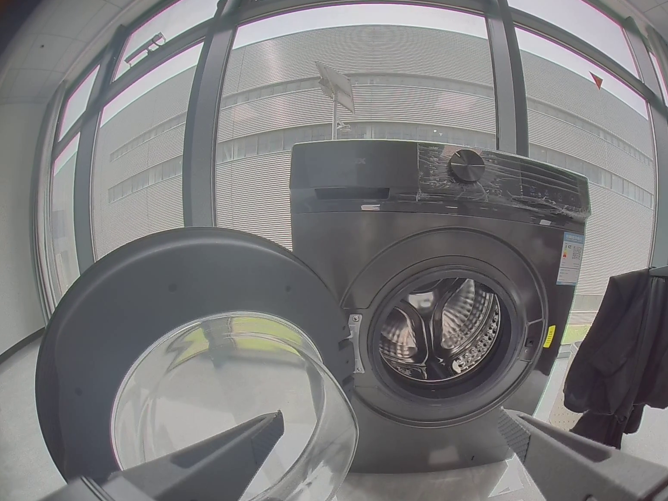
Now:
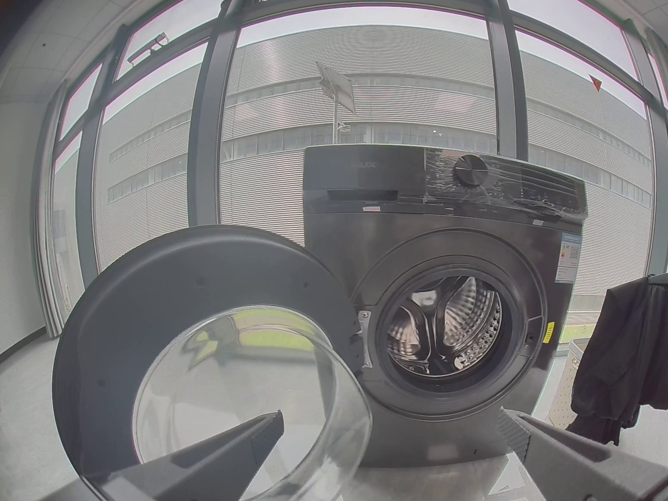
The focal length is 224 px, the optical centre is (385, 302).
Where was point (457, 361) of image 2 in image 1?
[455, 364]
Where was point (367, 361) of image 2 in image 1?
[359, 367]
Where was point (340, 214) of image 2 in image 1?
[328, 213]
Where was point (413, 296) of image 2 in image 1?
[410, 298]
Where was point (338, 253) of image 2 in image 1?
[326, 254]
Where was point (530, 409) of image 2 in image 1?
[530, 412]
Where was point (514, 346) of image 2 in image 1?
[513, 350]
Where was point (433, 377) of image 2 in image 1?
[429, 382]
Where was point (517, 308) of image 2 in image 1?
[516, 310]
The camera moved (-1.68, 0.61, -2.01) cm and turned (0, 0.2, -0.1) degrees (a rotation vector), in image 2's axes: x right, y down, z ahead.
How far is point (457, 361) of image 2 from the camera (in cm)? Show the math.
Same point in image 1: (455, 364)
Lens distortion: small
Corrected for the turn = (455, 364) rotated by (0, -0.2, 0.1) degrees = (454, 364)
Disparity in x = 454 − 457 = -3 px, too small to triangulate
Depth by eye ≈ 54.0 cm
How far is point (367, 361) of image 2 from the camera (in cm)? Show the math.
Same point in image 1: (359, 367)
Lens distortion: small
Corrected for the turn = (359, 367) rotated by (0, -0.2, 0.1) degrees = (358, 367)
Disparity in x = 358 − 367 = -9 px, too small to triangulate
Depth by eye ≈ 47.6 cm
